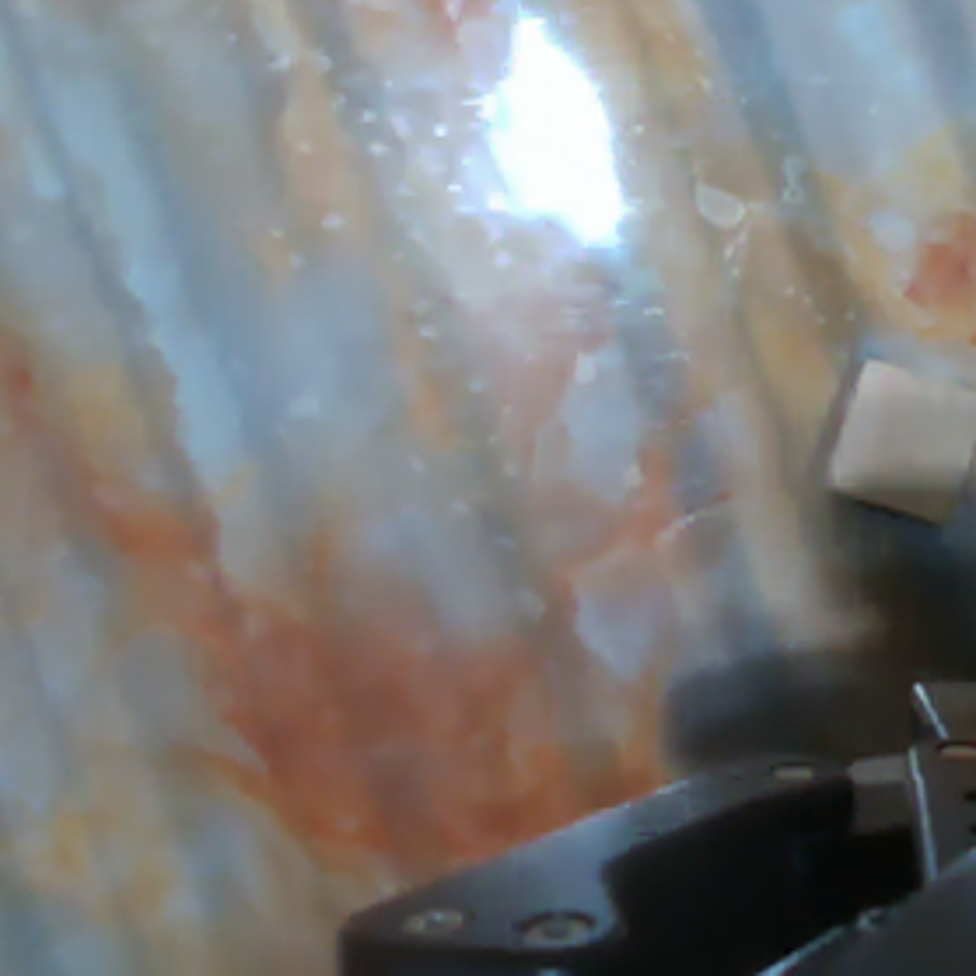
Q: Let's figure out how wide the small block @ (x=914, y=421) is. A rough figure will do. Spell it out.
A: twenty-nine millimetres
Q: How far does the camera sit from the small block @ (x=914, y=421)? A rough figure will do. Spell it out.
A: three hundred forty-nine millimetres
